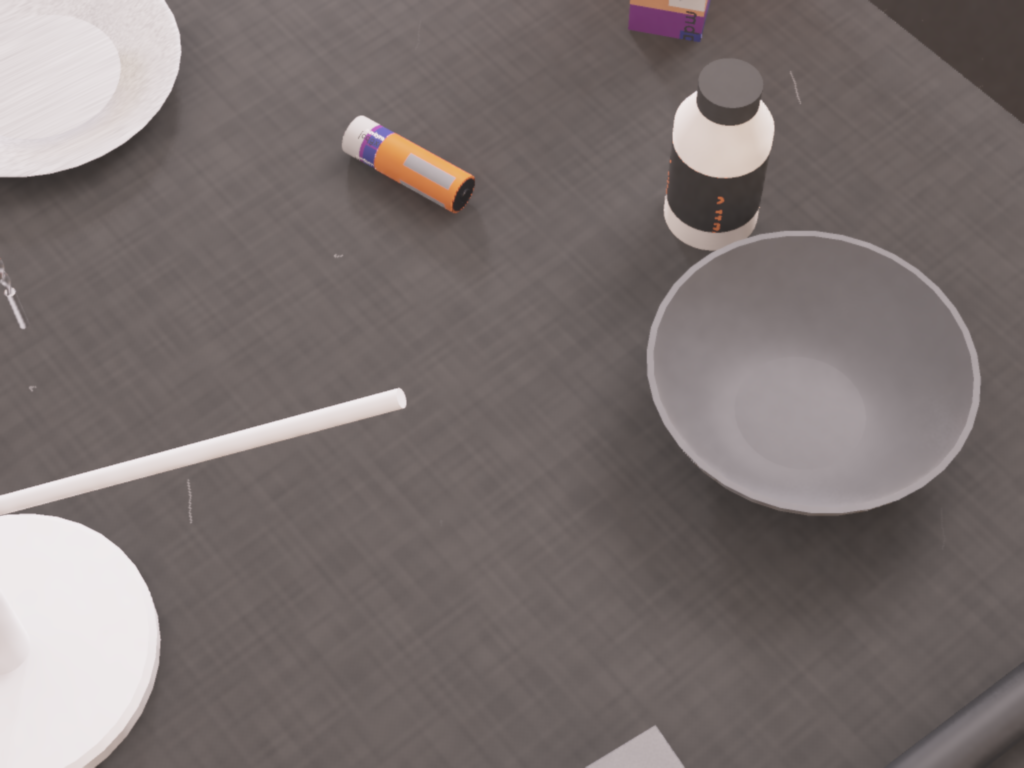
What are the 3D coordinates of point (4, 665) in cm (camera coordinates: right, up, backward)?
(-21.6, -12.0, -75.0)

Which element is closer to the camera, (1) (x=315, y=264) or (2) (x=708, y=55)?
(1) (x=315, y=264)

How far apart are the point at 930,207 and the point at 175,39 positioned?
1.336 feet

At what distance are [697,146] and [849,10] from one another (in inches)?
7.77

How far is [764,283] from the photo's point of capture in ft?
2.779

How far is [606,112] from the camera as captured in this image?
0.934m

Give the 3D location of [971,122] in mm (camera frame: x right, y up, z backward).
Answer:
(243, 138, -930)

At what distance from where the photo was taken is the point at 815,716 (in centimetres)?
76.0

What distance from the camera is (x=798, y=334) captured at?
85.4cm

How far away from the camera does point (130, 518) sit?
810mm

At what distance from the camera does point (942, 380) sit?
816 millimetres

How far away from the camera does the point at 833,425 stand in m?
0.830

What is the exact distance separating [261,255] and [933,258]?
33.8cm

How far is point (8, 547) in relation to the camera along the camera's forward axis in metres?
0.787

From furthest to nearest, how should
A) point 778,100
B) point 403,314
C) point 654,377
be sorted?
point 778,100 > point 403,314 > point 654,377

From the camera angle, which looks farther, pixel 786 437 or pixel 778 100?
pixel 778 100

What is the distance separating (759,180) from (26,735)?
1.386 ft
